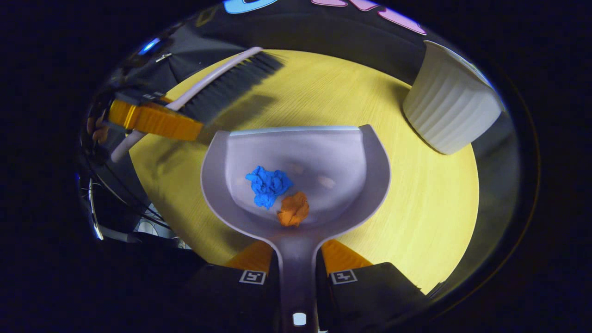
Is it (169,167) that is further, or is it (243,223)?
(169,167)

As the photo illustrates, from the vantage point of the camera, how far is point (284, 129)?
16.7 cm

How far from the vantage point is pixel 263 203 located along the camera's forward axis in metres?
0.151

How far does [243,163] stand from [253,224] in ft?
0.261

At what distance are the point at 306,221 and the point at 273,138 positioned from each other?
0.112 metres

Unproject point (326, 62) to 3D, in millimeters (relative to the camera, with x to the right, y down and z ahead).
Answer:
(85, -349, 307)

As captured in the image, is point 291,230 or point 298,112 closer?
point 291,230

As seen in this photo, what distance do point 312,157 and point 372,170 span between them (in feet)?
0.223

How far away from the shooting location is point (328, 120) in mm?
200

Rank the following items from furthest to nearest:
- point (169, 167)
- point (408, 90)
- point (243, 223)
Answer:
point (408, 90) > point (169, 167) > point (243, 223)

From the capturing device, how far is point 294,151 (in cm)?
16.7

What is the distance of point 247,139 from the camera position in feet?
0.558

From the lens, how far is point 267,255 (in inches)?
3.74

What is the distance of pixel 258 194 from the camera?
0.154 metres

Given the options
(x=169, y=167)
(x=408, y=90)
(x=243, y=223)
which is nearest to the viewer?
(x=243, y=223)

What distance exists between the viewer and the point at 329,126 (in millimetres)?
166

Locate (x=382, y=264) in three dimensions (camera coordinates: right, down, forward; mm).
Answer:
(53, 67, 62)

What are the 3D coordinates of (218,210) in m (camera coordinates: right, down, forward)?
(-0.071, 0.041, 0.116)

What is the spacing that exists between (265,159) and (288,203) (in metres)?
0.062

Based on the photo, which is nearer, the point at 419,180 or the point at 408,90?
the point at 419,180

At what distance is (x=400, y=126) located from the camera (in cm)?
19.7

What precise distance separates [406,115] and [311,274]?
30.6 cm

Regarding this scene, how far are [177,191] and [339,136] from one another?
0.797ft
